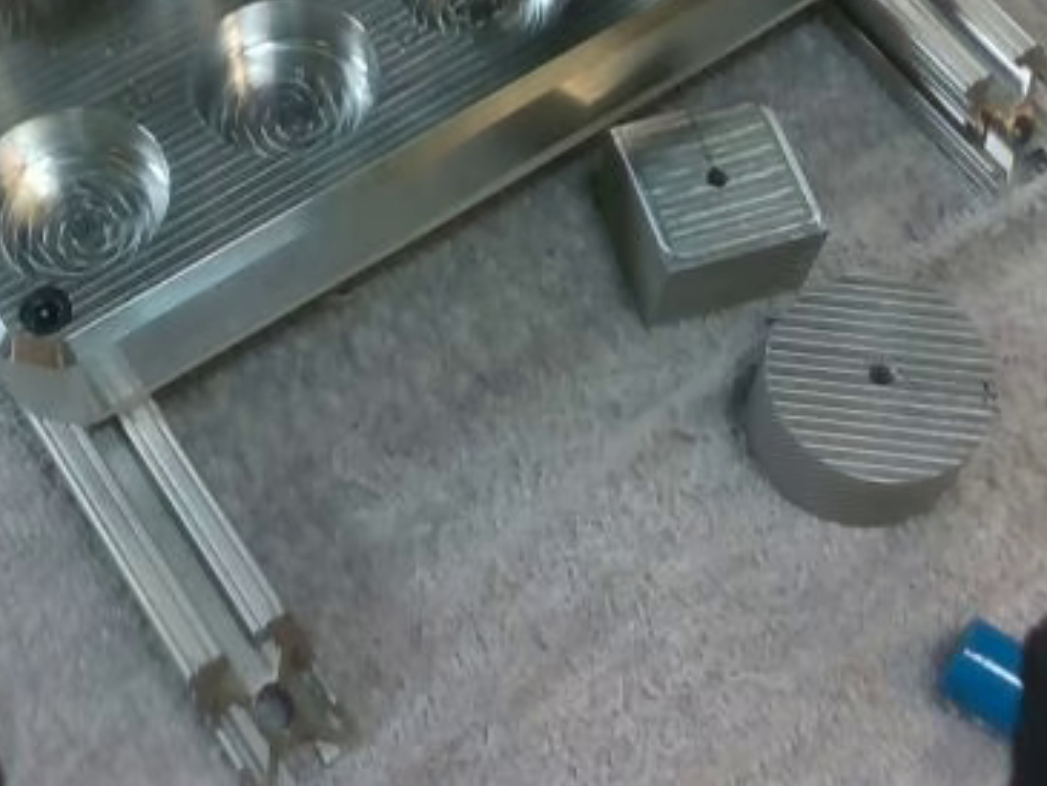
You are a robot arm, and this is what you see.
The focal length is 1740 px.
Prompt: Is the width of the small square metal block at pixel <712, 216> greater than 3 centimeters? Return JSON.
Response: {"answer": true}

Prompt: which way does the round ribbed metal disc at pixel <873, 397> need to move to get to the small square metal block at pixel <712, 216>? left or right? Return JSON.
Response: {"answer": "left"}

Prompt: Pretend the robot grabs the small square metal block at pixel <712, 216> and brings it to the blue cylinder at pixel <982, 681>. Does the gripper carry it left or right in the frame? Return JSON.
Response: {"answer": "right"}

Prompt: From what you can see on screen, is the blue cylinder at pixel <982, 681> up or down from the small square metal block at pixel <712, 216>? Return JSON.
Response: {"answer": "down"}

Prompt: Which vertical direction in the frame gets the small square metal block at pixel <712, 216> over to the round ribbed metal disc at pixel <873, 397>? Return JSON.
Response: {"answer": "down"}

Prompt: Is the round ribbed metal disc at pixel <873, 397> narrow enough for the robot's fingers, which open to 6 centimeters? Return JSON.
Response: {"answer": true}

